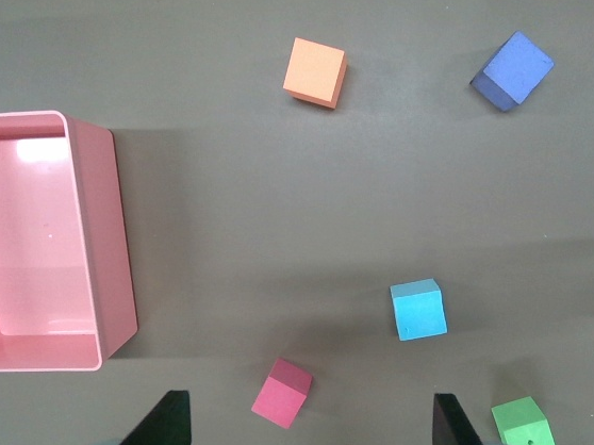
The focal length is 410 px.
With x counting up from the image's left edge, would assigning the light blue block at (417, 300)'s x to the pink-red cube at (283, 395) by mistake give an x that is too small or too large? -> too large
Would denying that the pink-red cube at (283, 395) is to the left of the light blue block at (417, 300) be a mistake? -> yes
